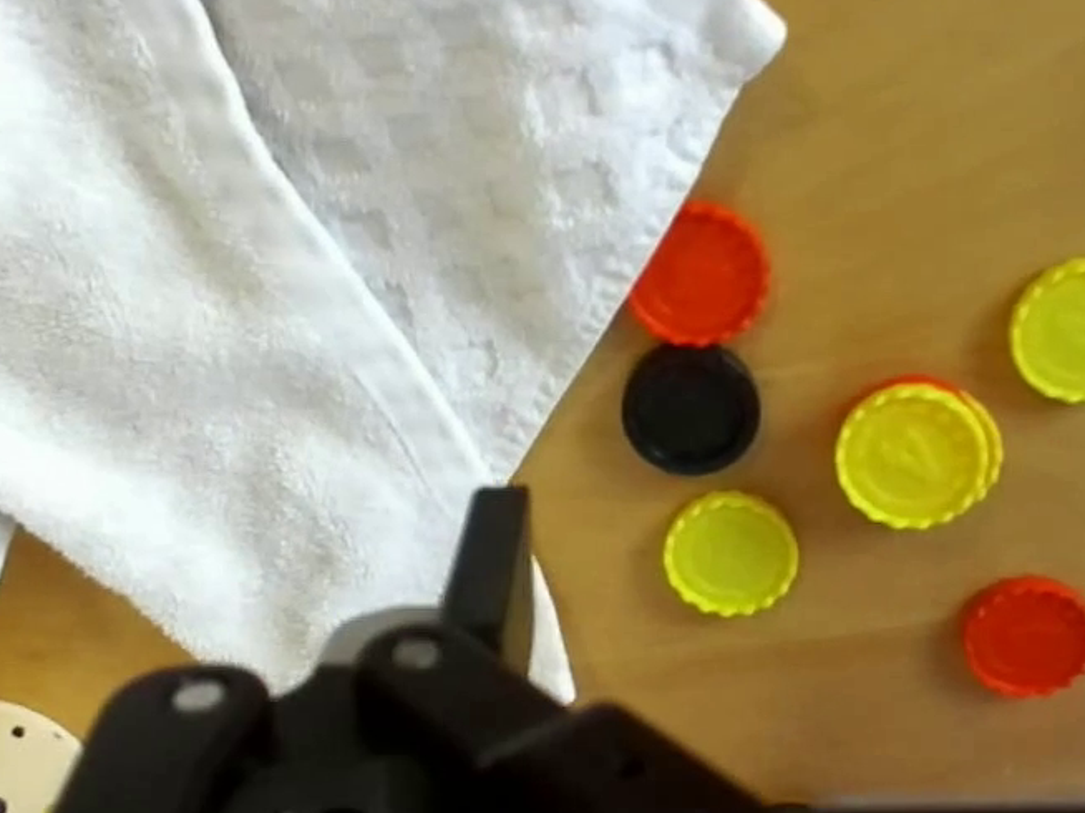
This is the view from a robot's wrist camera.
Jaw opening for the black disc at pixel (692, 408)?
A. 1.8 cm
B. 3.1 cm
B. 3.1 cm

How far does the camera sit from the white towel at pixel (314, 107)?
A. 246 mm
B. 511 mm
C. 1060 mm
A. 246 mm

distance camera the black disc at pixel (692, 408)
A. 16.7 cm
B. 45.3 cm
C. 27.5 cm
C. 27.5 cm

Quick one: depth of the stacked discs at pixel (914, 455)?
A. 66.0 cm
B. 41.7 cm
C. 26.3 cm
C. 26.3 cm

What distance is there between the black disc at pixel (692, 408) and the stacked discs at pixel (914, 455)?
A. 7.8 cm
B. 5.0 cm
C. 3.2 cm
B. 5.0 cm

